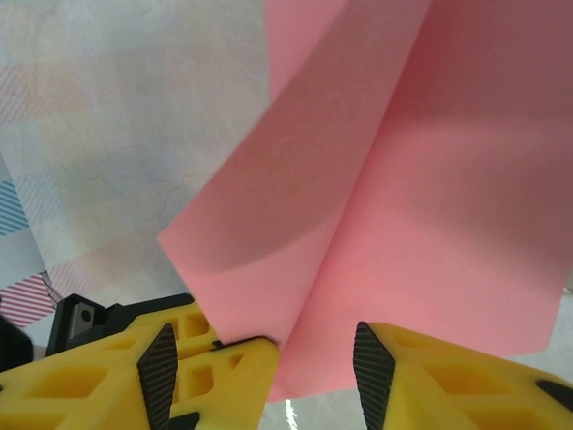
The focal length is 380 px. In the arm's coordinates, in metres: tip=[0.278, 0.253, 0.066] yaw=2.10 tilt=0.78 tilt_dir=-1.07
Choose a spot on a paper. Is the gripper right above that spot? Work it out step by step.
Paper: at (408, 188)
Where the gripper would land: (380, 250)
Gap right in the image ~ 0.007 m
Gap up in the image ~ 0.025 m
Image right, in the arm's axes = (cos(yaw), sin(yaw)) = (cos(2.10), sin(2.10)) = (-0.505, 0.863)
Image up, in the arm's axes = (-sin(yaw), cos(yaw)) = (-0.863, -0.505)
Move = gap right * image right + gap up * image up = 0.007 * (-0.505, 0.863) + 0.025 * (-0.863, -0.505) = (-0.025, -0.007) m
Target = tip + move = (0.278, 0.253) + (-0.025, -0.007) = (0.253, 0.246) m
Distance to move = sqrt((-0.025)**2 + (-0.007)**2) = 0.026 m
Lined up (within 0.02 m)? 0.026 >= 0.02, so no
